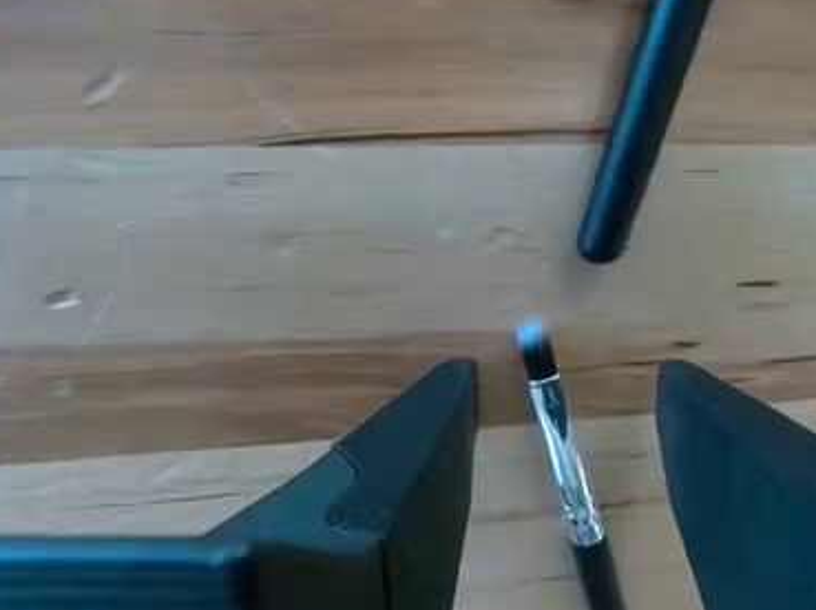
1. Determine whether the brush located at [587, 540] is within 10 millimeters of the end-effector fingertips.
No.
